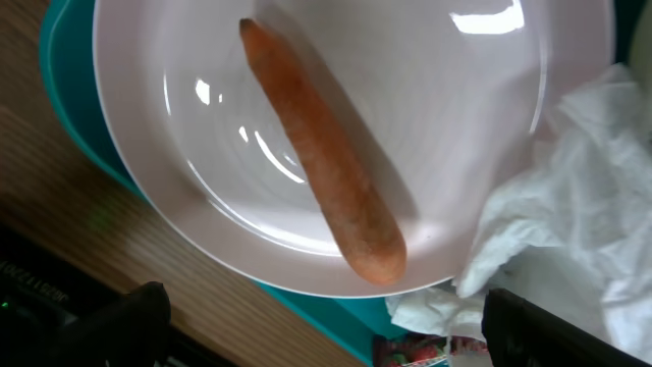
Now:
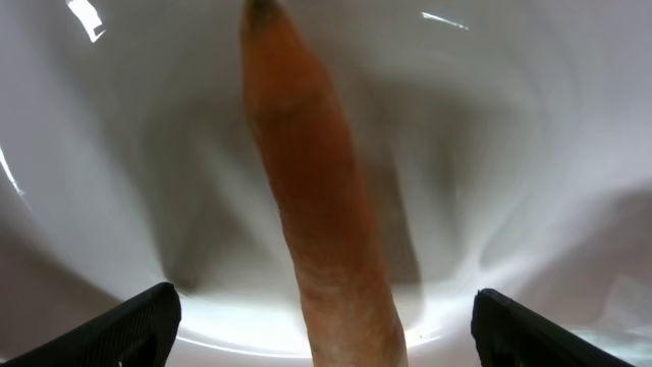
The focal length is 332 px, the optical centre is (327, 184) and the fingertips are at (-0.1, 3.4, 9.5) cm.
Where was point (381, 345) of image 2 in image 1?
[355, 198]
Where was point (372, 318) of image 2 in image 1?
[340, 176]
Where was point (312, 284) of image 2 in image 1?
[301, 156]
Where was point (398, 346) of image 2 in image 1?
[375, 206]
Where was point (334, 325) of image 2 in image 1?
[321, 183]
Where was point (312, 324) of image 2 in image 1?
[315, 190]
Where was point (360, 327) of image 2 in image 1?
[334, 182]
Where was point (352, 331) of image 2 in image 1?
[332, 185]
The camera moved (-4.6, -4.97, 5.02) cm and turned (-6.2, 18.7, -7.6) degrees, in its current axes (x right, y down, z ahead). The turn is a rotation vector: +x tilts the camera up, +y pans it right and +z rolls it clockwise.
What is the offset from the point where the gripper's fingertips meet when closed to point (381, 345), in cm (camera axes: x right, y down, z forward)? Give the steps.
Match in image 1: (355, 198)
Lens distortion: small
Without the rotation = (355, 198) rotated by (6.2, -18.7, 7.6) degrees = (245, 158)
Disparity in y = 158 - 345 = -187 px
Pixels from centre = 158 - 184 = -26 px
Depth = (focal length * move down - pixels from centre * move ahead) / disparity = (332 * (-4.97) - (-26) * 5.02) / (-187) = (-1650.04 - (-130.52)) / (-187) = -1519.52 / (-187) = 8.1 cm
Right of the camera = (x - centre x) * depth / focal length = (381 - 327) * 8.1 / 332 = 1.3 cm
Down from the camera = (y - centre y) * depth / focal length = (345 - 184) * 8.1 / 332 = 3.9 cm
Offset = (right, down, depth) - fingertips = (1.3, 3.9, 8.1) - (-0.1, 3.4, 9.5) = (1.4, 0.5, -1.4) cm
Would closing now pinch that exact spot? yes
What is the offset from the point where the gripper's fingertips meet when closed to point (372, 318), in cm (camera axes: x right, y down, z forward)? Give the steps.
Match in image 1: (340, 176)
Lens distortion: small
Without the rotation = (340, 176) rotated by (6.2, -18.7, 7.6) degrees = (232, 133)
Disparity in y = 133 - 318 = -185 px
Pixels from centre = 133 - 184 = -51 px
Depth = (focal length * move down - pixels from centre * move ahead) / disparity = (332 * (-4.97) - (-51) * 5.02) / (-185) = (-1650.04 - (-256.02)) / (-185) = -1394.02 / (-185) = 7.5 cm
Right of the camera = (x - centre x) * depth / focal length = (372 - 327) * 7.5 / 332 = 1.0 cm
Down from the camera = (y - centre y) * depth / focal length = (318 - 184) * 7.5 / 332 = 3.0 cm
Offset = (right, down, depth) - fingertips = (1.0, 3.0, 7.5) - (-0.1, 3.4, 9.5) = (1.1, -0.4, -2.0) cm
Would closing now pinch that exact spot? maybe
